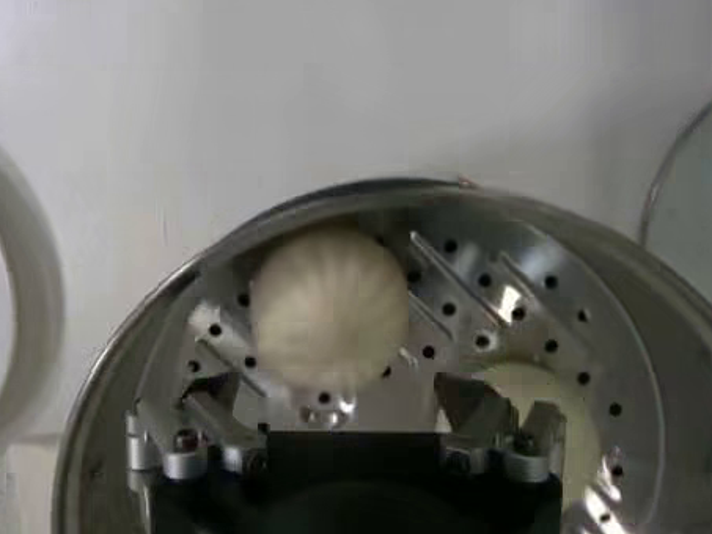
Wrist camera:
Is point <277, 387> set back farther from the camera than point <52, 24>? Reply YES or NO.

NO

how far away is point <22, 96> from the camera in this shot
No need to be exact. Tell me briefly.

The camera is 375 mm from point <22, 96>.

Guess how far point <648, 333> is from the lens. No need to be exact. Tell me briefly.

About 261 mm.

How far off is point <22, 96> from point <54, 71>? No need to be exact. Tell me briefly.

I'd say 32 mm.

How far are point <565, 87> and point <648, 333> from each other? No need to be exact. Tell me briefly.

Estimated: 214 mm.

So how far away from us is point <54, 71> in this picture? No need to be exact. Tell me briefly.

Maybe 373 mm.

